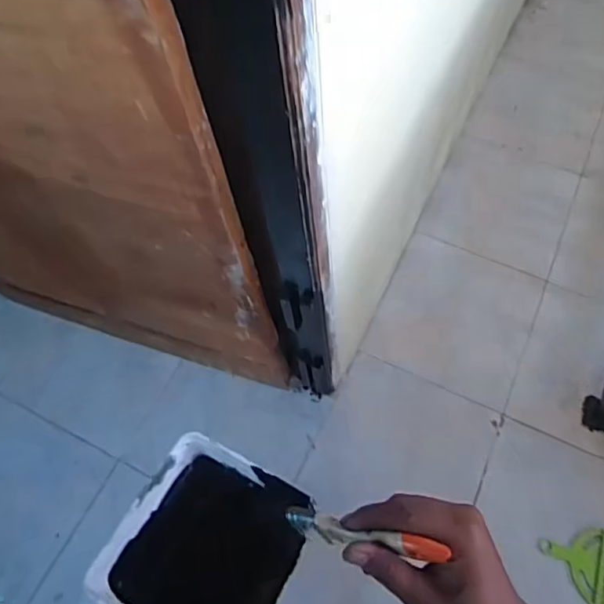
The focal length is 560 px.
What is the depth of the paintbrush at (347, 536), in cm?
41.6
